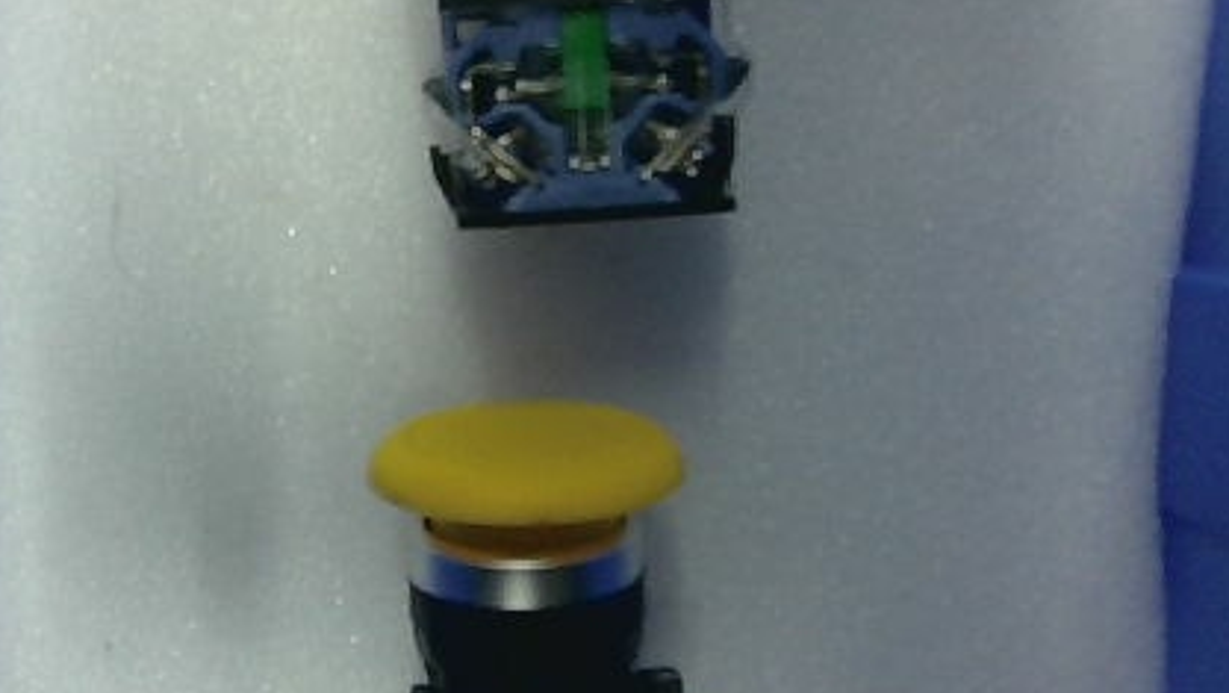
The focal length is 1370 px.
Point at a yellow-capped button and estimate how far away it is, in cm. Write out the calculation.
Position in the image: (508, 461)
Edge pixels: (372, 464), (682, 464)
Size in pixels = 682 − 372 = 310 px
Physical size ≈ 3.9 cm
Depth = focal length × physical size ÷ size in pixels = 1370 × 3.9 ÷ 310 = 17.2 cm
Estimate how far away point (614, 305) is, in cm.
18.7
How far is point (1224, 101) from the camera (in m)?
0.175
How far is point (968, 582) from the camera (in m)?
0.190
